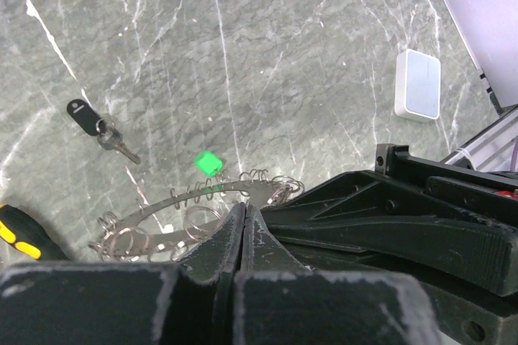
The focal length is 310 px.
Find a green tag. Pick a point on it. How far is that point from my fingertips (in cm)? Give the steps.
Where the fingertips would meet: at (247, 211), depth ≈ 14.9 cm
Green tag: at (208, 163), depth ≈ 38.6 cm
Ahead = object depth - fingertip depth = 38.6 - 14.9 = 23.7 cm
Right of the fingertips ≈ -5.8 cm
Down from the fingertips ≈ -3.1 cm
Straight-line distance = √(ahead² + right² + down²) = √(23.7² + (-5.8)² + (-3.1)²) = 24.6 cm
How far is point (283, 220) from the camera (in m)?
0.16
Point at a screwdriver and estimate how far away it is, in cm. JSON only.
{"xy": [18, 229], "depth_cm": 29.4}
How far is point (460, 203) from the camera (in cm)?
13.2
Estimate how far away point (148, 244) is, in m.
0.35
